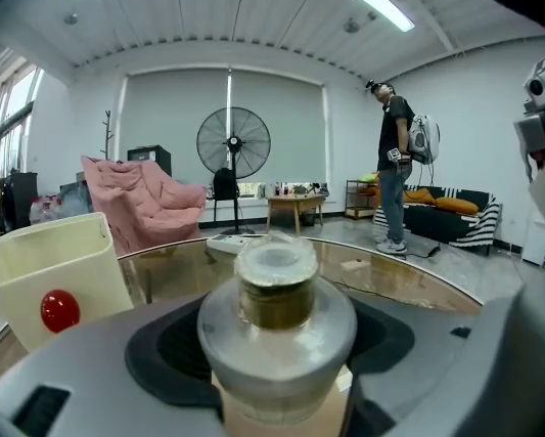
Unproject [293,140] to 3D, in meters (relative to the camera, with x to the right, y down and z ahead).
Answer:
(0.377, -1.383, 2.554)

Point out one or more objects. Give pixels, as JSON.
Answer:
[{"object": "container", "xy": [276, 334]}]

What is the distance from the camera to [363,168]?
289.1 cm

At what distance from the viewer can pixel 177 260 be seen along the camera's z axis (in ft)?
1.005

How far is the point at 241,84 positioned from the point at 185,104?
99.4 centimetres

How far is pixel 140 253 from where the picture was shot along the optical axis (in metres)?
0.280

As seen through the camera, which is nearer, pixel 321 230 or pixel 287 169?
pixel 321 230

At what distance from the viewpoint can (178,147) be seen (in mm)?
2079

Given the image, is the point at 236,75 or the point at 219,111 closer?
the point at 219,111

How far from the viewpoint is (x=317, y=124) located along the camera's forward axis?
2.611m

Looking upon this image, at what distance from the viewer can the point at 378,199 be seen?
2.224 m

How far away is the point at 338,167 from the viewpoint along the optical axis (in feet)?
9.027

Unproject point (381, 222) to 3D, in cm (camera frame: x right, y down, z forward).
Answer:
(176.2, 7.0, 218.1)

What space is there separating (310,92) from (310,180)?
1.762 m

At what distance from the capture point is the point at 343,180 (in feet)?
9.267

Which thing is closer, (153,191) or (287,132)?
(153,191)

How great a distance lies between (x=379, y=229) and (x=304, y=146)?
1894 millimetres

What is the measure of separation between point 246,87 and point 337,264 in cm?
301.7
